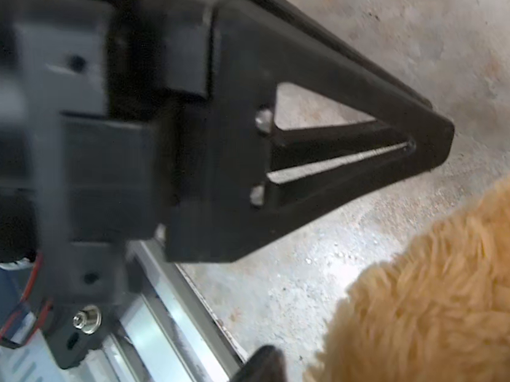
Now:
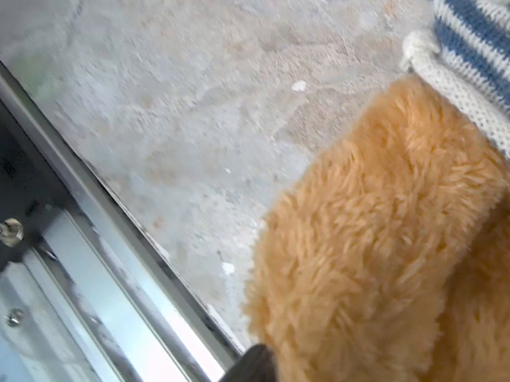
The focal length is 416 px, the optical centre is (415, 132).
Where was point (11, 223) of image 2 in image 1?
[89, 309]
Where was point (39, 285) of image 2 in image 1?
[117, 377]
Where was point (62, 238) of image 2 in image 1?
[139, 326]
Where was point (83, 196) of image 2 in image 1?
[159, 279]
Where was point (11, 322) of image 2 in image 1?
out of view
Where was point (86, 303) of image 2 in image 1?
out of view
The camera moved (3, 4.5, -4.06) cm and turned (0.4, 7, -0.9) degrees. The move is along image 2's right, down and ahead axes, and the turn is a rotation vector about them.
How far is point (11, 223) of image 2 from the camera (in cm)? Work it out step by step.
In image 1: (89, 309)
Lens distortion: small, but non-square pixels can throw off triangulation
Depth ≈ 26.9 cm
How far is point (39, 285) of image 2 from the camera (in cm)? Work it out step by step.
In image 1: (117, 377)
Lens distortion: small, but non-square pixels can throw off triangulation
Depth ≈ 26.7 cm
